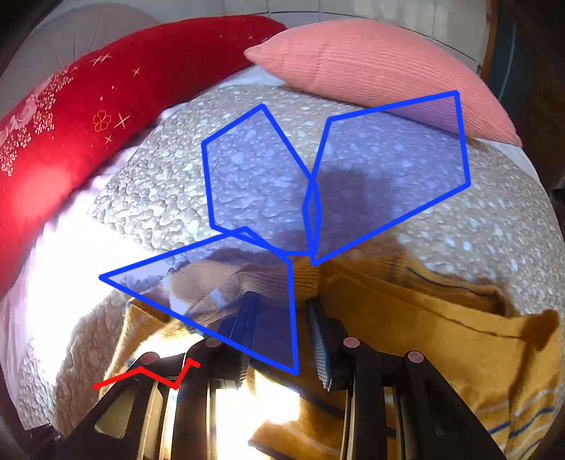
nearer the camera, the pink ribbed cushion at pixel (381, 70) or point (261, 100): The pink ribbed cushion at pixel (381, 70)
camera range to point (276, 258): 162 mm
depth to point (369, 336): 103 mm
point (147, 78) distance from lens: 224 mm
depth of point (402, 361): 61 mm
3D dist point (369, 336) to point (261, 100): 338 mm
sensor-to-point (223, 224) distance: 179 mm
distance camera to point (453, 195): 175 mm
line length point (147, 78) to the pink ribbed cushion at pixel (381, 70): 345 mm
